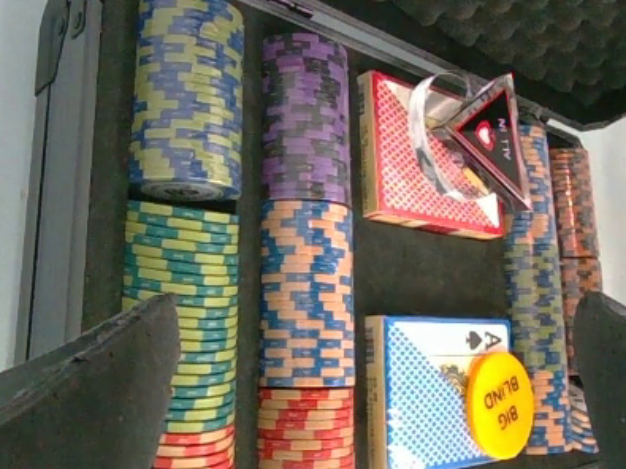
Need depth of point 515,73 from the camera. 380 millimetres
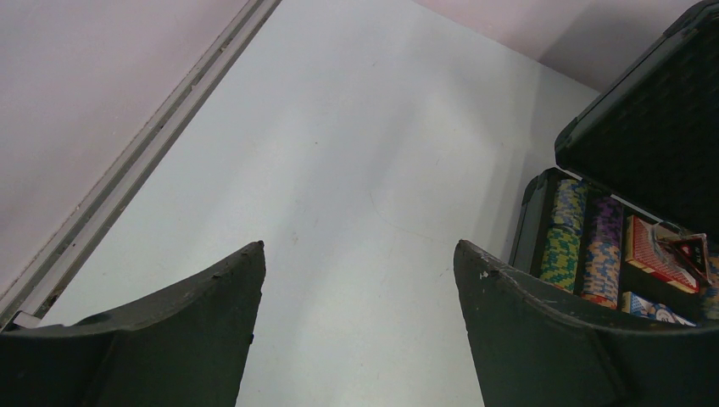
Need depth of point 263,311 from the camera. 365 millimetres
